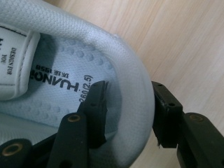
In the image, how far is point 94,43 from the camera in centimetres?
9.7

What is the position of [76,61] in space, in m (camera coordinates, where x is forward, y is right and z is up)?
(0.127, -0.029, 0.019)

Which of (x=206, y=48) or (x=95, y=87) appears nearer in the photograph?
(x=95, y=87)

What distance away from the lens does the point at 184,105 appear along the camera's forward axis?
0.488ft

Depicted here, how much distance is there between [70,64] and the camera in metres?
0.127

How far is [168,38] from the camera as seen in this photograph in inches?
5.59

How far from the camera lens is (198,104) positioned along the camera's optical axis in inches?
5.82

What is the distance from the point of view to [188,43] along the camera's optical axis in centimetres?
14.1

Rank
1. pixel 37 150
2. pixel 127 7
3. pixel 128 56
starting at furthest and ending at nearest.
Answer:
pixel 127 7 > pixel 128 56 > pixel 37 150

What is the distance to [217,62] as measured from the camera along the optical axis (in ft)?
0.465

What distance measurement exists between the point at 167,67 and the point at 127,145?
9.7cm

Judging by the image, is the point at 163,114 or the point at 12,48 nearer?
the point at 163,114

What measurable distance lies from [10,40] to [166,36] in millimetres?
125

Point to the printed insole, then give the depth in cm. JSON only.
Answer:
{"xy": [58, 80], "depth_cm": 13.0}

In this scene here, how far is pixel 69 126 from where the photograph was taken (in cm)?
6.4

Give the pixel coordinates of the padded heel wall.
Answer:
(135, 73)

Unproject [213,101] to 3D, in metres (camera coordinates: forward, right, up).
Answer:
(0.147, 0.099, -0.017)

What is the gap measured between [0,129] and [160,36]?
5.90 inches

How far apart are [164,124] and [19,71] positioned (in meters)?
0.099
